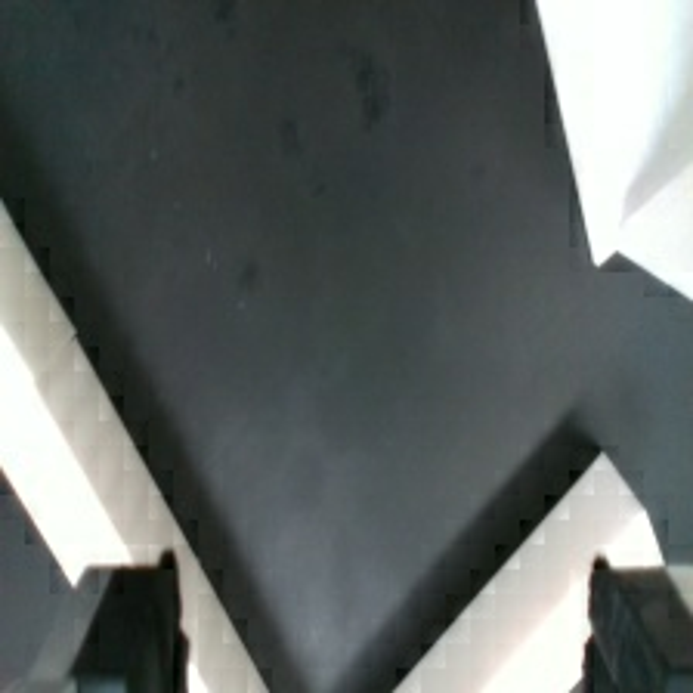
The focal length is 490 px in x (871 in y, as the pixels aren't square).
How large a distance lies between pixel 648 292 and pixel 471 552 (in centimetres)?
9.3

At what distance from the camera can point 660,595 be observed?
3.05 inches

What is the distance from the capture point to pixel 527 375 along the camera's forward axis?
0.656 feet

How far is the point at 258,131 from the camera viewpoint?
17.9 centimetres

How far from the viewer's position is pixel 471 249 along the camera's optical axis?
190mm

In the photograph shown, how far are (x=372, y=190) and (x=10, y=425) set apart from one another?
13.3 centimetres

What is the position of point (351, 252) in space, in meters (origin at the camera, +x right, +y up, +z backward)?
(0.000, 0.019, -0.188)

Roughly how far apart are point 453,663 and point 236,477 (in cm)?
10.1

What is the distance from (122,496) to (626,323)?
20.1cm

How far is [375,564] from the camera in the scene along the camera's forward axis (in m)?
0.211

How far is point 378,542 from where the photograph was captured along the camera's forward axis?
0.687 feet

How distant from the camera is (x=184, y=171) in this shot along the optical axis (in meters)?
0.180

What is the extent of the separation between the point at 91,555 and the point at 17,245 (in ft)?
0.226

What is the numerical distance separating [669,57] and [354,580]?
0.554 ft

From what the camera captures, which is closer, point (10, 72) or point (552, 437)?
point (10, 72)

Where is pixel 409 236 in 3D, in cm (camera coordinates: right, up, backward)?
(2.3, 2.3, -18.8)

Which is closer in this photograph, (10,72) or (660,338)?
(10,72)

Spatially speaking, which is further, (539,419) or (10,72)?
(539,419)

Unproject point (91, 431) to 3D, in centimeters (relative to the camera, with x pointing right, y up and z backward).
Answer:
(-9.5, -1.9, -18.0)

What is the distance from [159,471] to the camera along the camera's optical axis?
199 mm

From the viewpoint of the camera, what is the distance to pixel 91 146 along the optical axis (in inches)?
6.97
